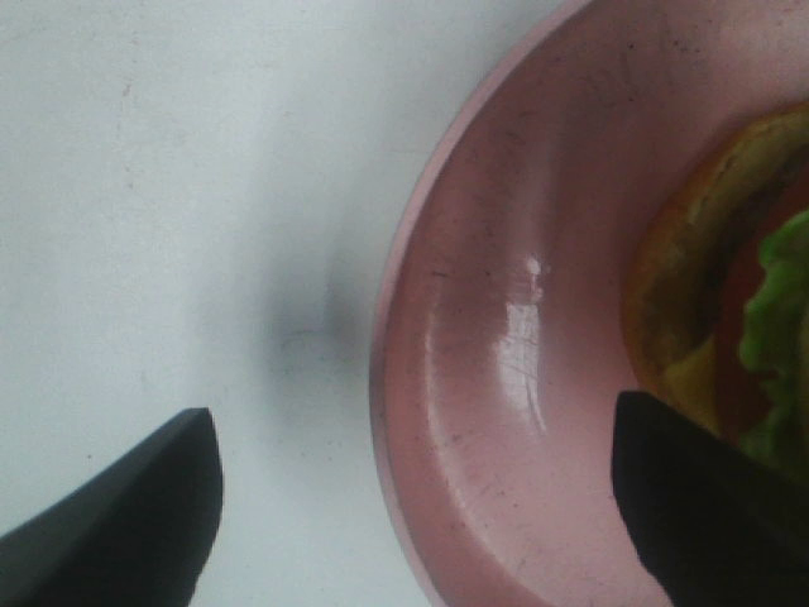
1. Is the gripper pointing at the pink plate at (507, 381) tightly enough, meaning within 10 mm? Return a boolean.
False
